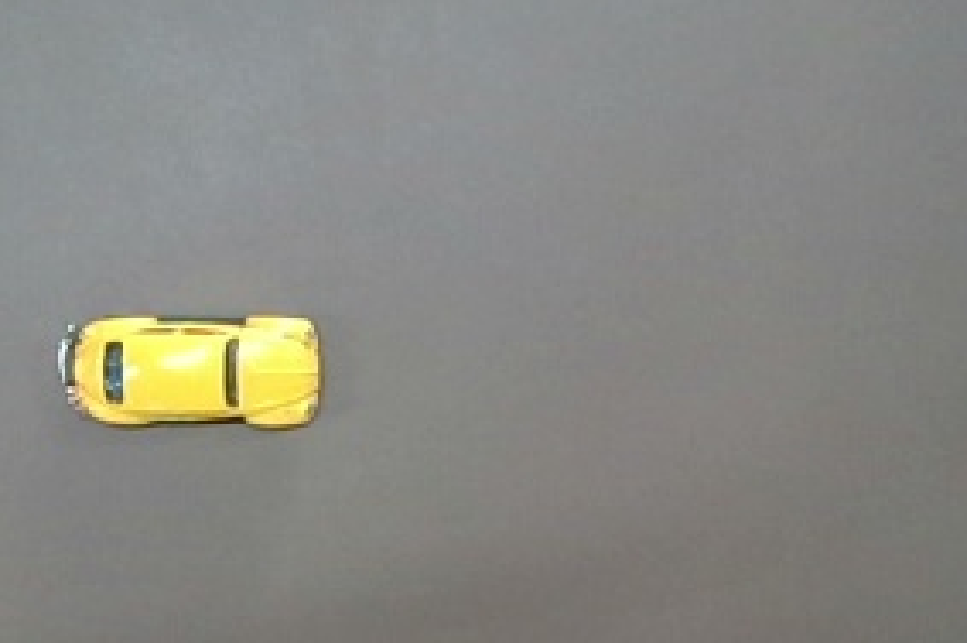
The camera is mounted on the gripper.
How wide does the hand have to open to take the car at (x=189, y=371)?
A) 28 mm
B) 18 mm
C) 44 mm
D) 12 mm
C
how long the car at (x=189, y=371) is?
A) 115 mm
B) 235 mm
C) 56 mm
A
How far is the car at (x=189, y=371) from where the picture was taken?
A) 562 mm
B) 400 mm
A
